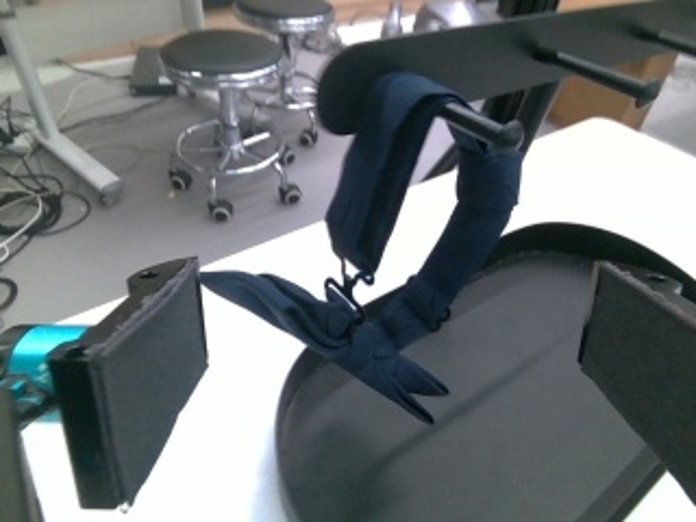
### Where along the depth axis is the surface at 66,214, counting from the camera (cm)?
134.8 centimetres

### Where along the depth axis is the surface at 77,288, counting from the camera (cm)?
115.5 centimetres

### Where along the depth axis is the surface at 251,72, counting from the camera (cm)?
113.3 centimetres

